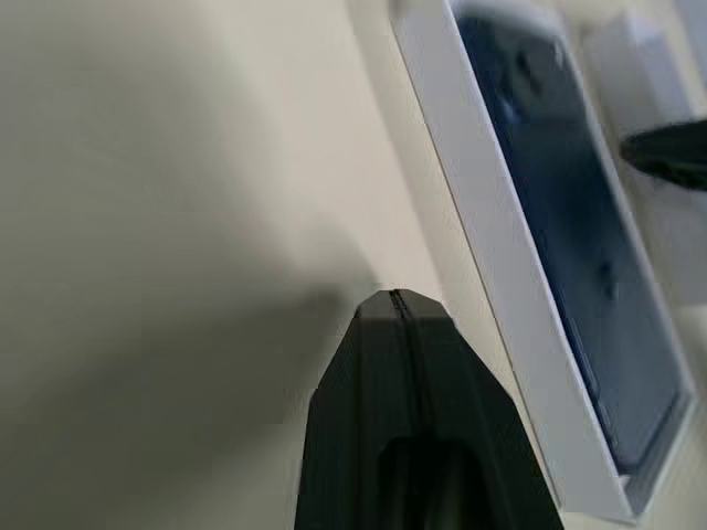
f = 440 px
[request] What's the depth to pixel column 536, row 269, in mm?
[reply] 136 mm
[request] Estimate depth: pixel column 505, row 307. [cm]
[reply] 13.4 cm
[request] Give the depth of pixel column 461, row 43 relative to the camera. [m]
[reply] 0.140 m
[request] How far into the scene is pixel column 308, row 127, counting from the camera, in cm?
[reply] 11.6 cm
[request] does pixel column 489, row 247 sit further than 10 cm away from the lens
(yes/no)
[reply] yes
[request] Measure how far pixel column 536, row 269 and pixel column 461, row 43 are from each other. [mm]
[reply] 77 mm
